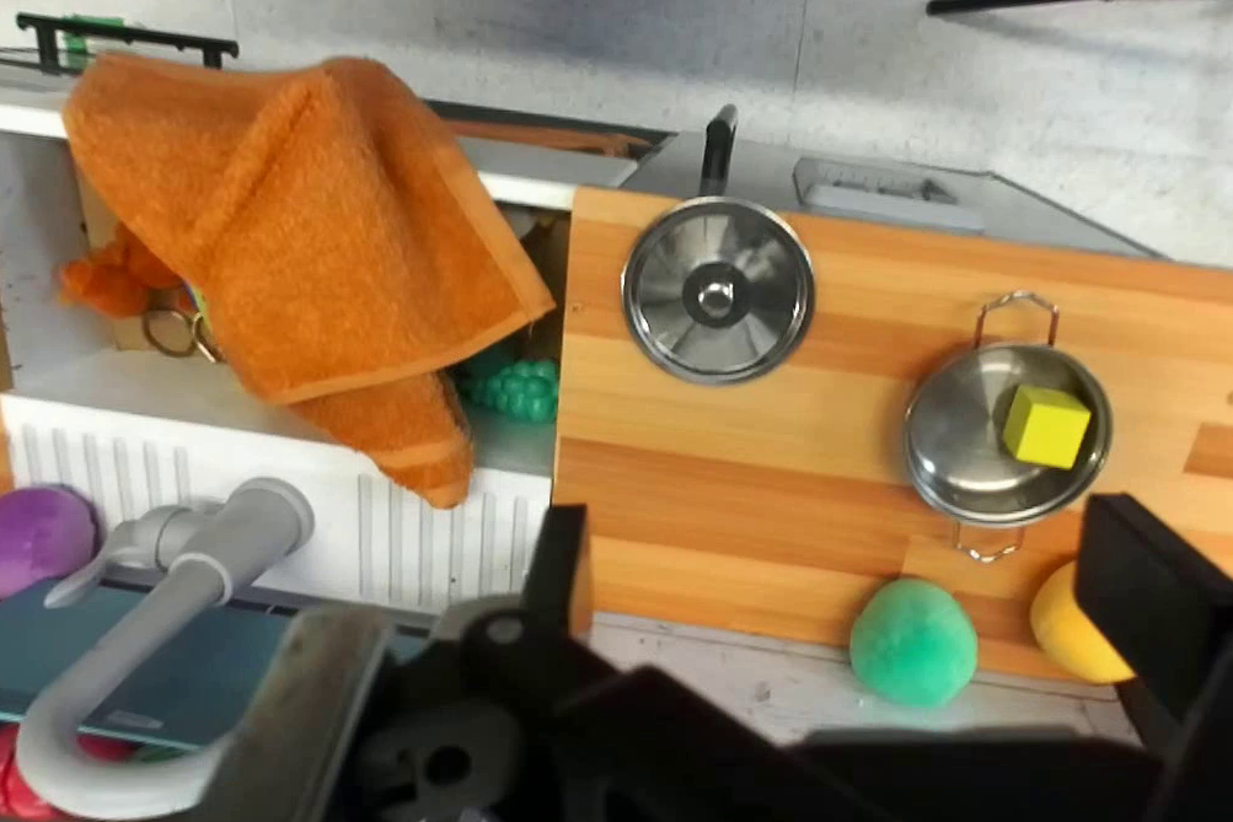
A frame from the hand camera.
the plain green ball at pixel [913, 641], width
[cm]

I'd say 7.7 cm.

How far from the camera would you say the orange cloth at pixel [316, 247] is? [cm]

I'd say 44.1 cm.

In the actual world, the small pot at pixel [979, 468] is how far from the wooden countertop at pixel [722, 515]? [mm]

Somewhere around 155 mm.

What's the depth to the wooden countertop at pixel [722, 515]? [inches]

Approximately 22.0 in.

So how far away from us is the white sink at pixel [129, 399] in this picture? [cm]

Roughly 53.1 cm from the viewpoint.

